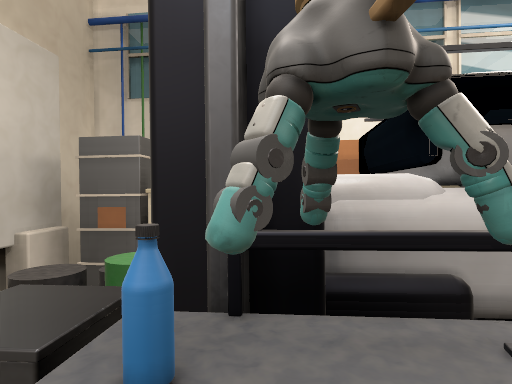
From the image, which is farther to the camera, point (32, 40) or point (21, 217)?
point (32, 40)

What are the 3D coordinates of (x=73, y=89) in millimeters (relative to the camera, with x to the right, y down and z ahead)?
(-2820, -1584, 5190)

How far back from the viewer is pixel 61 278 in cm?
232.7

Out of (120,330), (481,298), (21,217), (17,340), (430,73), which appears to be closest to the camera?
(430,73)

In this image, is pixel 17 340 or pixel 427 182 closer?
pixel 17 340

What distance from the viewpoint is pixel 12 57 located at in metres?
3.784

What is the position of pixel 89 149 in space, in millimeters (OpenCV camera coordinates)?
(-1952, -498, 3937)

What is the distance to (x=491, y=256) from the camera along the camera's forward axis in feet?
4.612

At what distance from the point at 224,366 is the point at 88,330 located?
95.6 centimetres

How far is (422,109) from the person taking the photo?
0.581 feet

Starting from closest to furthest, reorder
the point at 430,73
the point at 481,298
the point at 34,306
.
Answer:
1. the point at 430,73
2. the point at 34,306
3. the point at 481,298

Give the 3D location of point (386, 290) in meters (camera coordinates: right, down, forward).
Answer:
(0.519, 0.392, 1.335)

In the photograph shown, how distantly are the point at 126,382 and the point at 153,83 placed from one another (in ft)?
2.799

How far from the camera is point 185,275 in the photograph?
103.6 centimetres

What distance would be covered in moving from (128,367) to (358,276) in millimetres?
1121

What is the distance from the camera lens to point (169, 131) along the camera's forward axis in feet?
3.402

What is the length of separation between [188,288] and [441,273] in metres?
1.073

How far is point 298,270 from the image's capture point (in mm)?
997

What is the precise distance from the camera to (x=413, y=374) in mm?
481

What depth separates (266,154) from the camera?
15.4 centimetres

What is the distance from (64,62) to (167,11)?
4915 mm

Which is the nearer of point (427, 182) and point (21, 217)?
point (427, 182)

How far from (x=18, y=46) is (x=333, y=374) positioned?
190.16 inches
